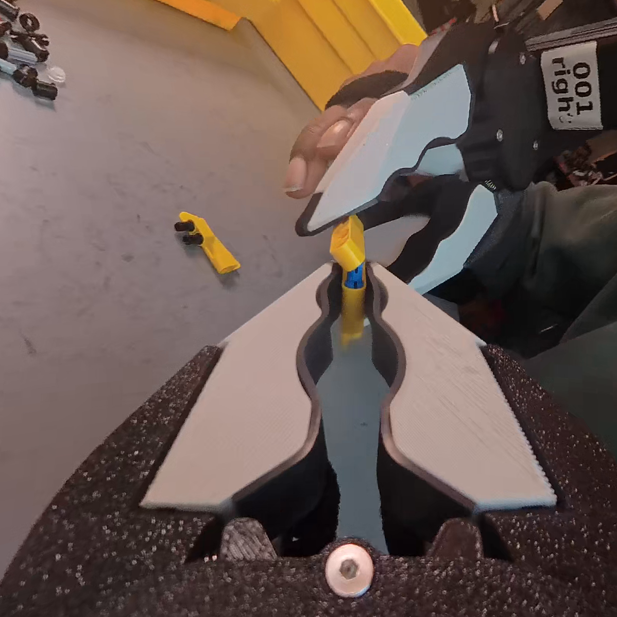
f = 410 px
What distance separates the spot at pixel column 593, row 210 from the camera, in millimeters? I'd estimate 350 mm.
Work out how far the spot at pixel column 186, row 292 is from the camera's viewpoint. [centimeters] The spot at pixel column 186, row 292 sits about 20.2 cm away.
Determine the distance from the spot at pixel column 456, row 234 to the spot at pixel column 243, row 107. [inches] They're about 8.8 in apart.
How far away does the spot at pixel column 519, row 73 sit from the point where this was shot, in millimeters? Its depth is about 186 mm.
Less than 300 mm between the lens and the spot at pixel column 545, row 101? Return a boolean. true
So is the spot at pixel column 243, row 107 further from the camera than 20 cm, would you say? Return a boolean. true
